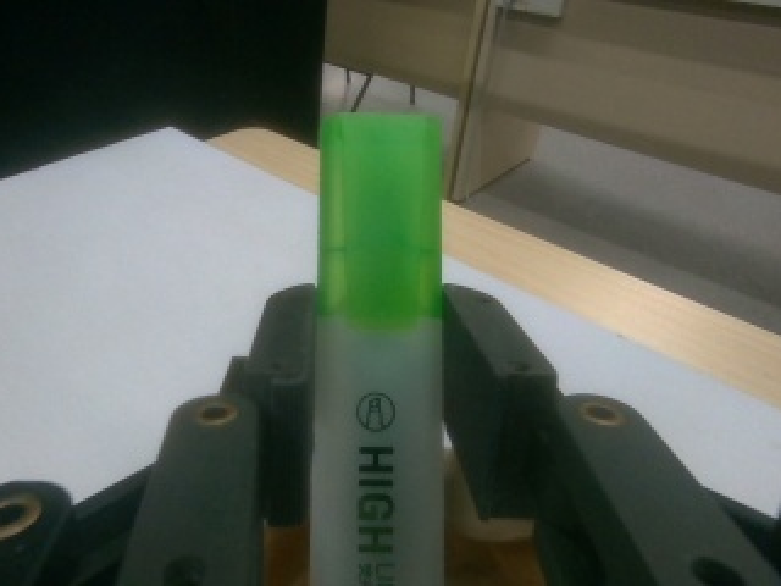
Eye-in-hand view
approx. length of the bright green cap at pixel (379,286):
3.8 centimetres.
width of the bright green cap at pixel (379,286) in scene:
2.1 centimetres.
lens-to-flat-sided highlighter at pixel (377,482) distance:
8.0 centimetres.
